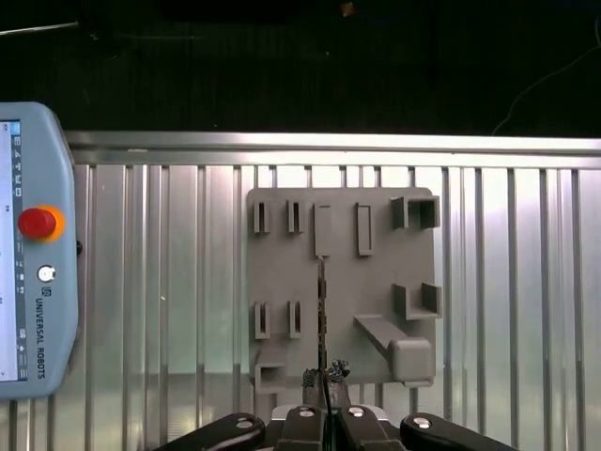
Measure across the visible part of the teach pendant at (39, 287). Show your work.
Physical size ≈ 29.2 cm
Endpoints: (39, 103), (39, 396)
Apparent size = 396 - 103 = 293 px
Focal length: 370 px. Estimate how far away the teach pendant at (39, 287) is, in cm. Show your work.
Distance from the camera = focal length * physical size / apparent size = 370 * 29.2 / 293 = 36.9 cm
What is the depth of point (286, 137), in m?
0.418
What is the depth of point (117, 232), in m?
0.406
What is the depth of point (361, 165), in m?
0.425
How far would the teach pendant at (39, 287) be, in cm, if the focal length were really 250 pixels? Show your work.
Distance from the camera = focal length * physical size / apparent size = 250 * 29.2 / 293 = 24.9 cm
